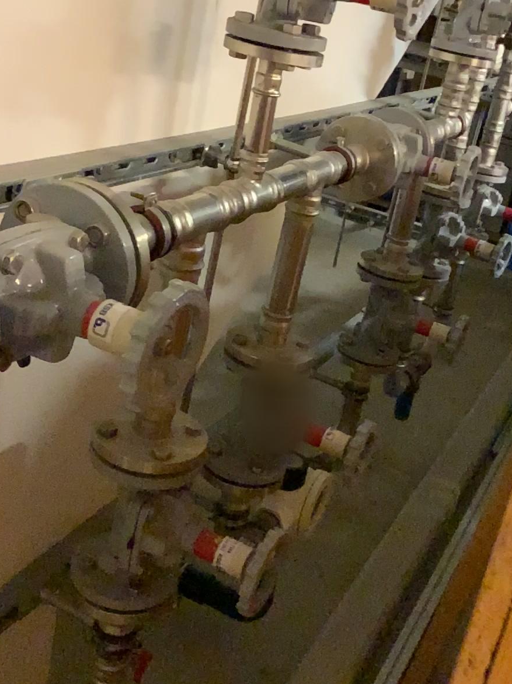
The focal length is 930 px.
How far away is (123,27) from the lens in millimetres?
1258

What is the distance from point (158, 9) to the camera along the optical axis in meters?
1.32

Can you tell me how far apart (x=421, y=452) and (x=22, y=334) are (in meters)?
2.44

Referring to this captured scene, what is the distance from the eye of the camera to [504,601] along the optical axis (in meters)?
0.46

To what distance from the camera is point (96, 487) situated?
1.63 metres

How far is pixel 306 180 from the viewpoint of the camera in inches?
58.7

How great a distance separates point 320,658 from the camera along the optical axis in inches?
84.6

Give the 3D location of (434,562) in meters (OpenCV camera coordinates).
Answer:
(0.48, 0.59, 2.51)

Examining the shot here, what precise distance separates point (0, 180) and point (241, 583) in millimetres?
965

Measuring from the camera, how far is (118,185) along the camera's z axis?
1189 millimetres

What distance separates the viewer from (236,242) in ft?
6.15

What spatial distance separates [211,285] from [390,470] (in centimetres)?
156

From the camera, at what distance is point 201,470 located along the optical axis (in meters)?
1.68

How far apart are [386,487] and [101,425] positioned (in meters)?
1.70

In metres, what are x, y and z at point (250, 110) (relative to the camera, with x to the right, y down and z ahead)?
(-0.01, -0.38, 1.53)

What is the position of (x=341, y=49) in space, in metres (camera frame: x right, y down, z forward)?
(0.19, -0.66, 2.08)
